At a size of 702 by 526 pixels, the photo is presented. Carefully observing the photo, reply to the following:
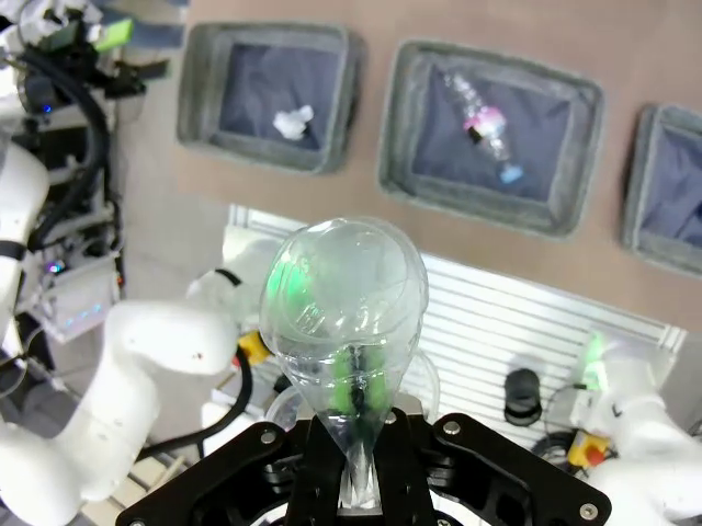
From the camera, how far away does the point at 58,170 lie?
64.79 inches

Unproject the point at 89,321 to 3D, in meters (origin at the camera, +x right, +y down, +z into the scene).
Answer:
(-1.577, 0.297, 2.083)

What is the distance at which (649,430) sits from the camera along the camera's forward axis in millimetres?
482

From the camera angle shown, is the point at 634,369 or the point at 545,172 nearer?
the point at 545,172

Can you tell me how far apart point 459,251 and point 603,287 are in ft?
0.805

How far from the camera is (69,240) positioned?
6.266ft

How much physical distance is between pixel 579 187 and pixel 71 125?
2.198 m

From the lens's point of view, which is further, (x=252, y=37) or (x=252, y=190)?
(x=252, y=190)

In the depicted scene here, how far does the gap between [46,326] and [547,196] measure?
8.205 feet

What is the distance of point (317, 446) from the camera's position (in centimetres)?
9.8

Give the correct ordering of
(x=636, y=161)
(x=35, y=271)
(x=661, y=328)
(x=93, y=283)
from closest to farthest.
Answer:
(x=636, y=161) → (x=661, y=328) → (x=35, y=271) → (x=93, y=283)

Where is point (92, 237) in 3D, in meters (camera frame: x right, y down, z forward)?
(-1.531, -0.212, 2.064)

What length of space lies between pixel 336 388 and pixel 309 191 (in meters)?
0.579

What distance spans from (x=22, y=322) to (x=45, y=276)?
66.1 centimetres

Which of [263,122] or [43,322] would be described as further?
[43,322]

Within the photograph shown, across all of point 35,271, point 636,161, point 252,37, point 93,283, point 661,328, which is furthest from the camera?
point 93,283

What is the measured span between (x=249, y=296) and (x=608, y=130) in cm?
66.5

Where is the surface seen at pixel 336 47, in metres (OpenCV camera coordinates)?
(-0.019, -0.346, 0.553)

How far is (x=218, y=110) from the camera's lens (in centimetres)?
65.3

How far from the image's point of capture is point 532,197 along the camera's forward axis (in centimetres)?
53.9

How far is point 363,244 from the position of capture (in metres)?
0.119

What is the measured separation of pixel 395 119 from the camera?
1.770ft

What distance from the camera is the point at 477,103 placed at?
47.9 centimetres
